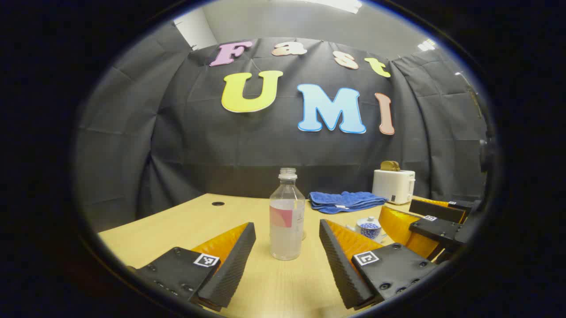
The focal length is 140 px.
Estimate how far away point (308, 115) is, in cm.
63.6
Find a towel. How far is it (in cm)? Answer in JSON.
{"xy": [348, 201], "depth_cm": 52.9}
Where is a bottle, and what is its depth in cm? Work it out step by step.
Location: (288, 198)
Opposite edges: (269, 213), (304, 213)
Span in pixels = 304 - 269 = 35 px
Real span: about 5.7 cm
Depth = focal length * real span / span in pixels = 140 * 5.7 / 35 = 22.8 cm
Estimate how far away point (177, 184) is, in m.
0.62
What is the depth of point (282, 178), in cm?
23.2
